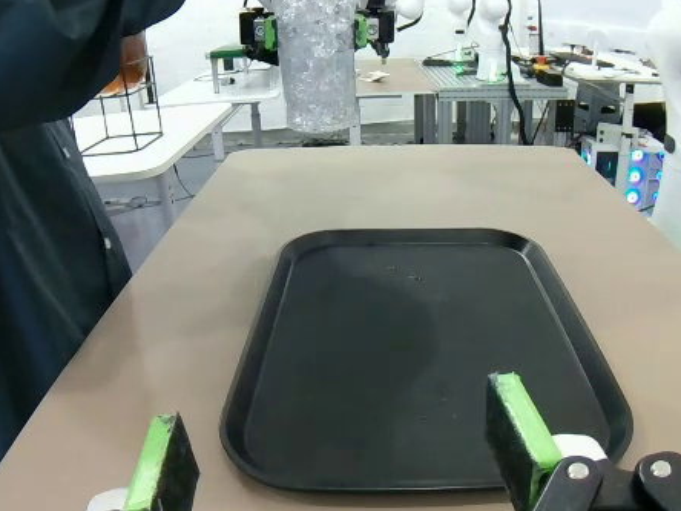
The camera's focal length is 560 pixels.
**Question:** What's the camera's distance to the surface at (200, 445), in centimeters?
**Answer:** Approx. 33.9 cm

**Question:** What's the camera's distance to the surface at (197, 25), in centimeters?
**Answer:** Approx. 348.5 cm

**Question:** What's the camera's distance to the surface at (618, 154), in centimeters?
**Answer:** Approx. 244.7 cm

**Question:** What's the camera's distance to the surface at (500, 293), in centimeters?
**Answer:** Approx. 48.9 cm

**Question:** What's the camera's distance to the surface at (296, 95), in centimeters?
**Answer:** Approx. 39.2 cm

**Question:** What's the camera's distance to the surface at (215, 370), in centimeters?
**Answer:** Approx. 41.1 cm

